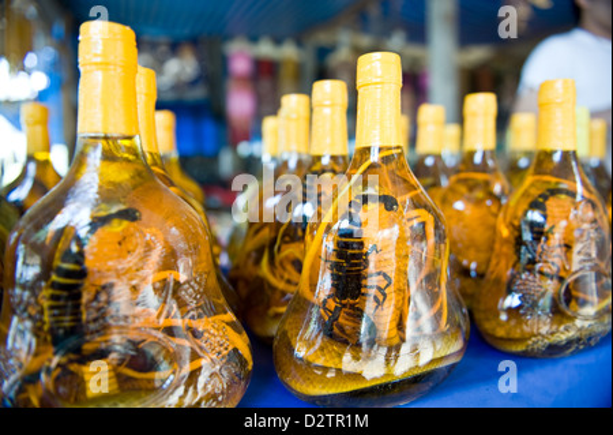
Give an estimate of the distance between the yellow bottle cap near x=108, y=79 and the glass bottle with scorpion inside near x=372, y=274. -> About 18.7 centimetres, straight-line.
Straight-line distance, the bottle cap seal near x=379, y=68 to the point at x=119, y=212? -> Around 17.0 centimetres, point to point.
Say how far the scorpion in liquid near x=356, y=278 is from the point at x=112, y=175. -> That's roughly 15.5 centimetres.
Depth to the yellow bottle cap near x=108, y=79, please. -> Close to 31.5 centimetres.
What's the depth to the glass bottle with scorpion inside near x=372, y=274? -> Estimated at 36.0 centimetres.
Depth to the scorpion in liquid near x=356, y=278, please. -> Roughly 36.1 centimetres from the viewpoint.
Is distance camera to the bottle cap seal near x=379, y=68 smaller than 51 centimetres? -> Yep
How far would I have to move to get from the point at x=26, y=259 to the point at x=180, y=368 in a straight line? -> Roughly 10.1 centimetres in a straight line.
